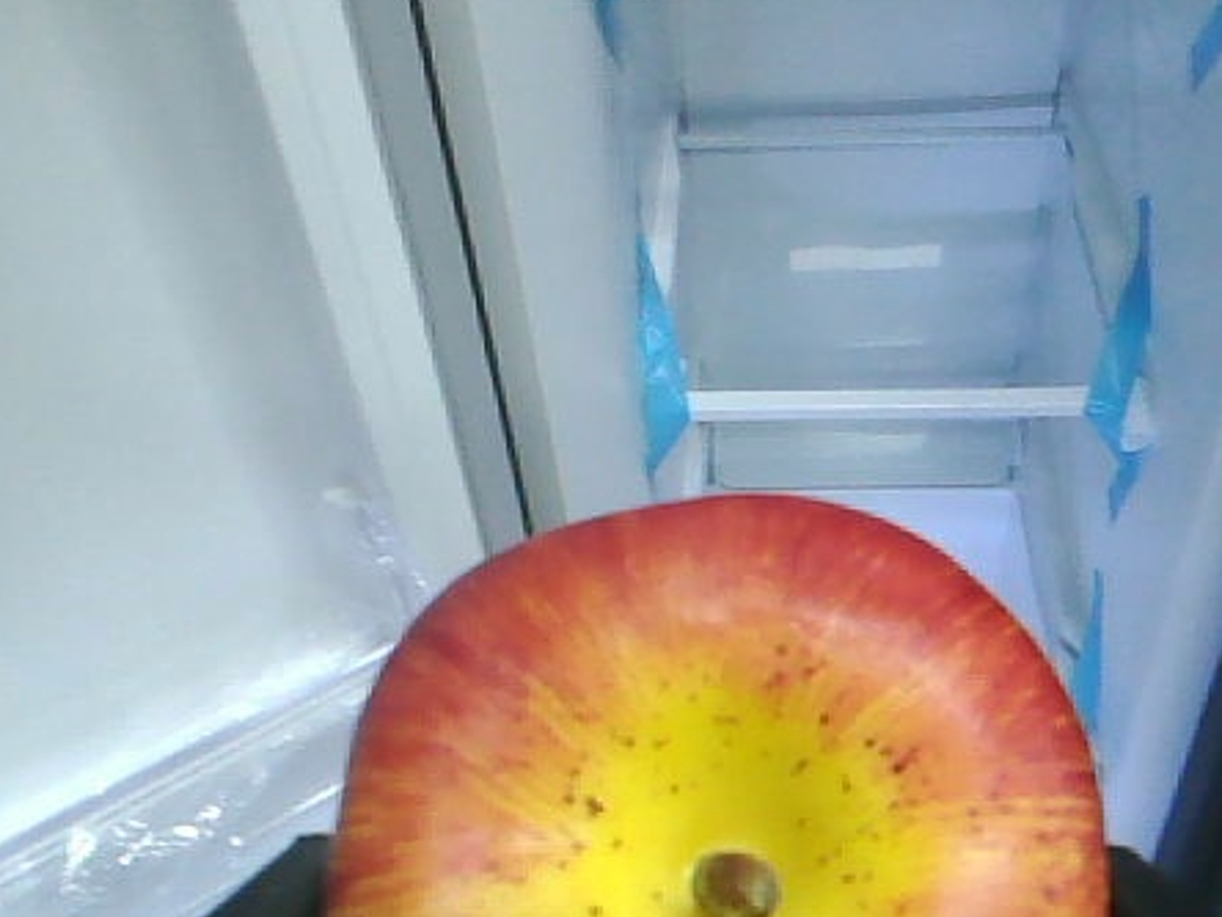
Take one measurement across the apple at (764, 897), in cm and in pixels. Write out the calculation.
Physical size ≈ 5.6 cm
Endpoints: (328, 897), (1107, 897)
Apparent size = 1107 − 328 = 779 px
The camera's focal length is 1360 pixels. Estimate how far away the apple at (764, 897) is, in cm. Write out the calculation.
Depth = focal length × physical size ÷ apparent size = 1360 × 5.6 ÷ 779 = 9.8 cm
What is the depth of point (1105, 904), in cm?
10.0
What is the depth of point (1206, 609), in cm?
72.6
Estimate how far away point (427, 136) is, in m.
0.464
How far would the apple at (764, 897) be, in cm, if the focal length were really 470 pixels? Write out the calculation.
Depth = focal length × physical size ÷ apparent size = 470 × 5.6 ÷ 779 = 3.4 cm
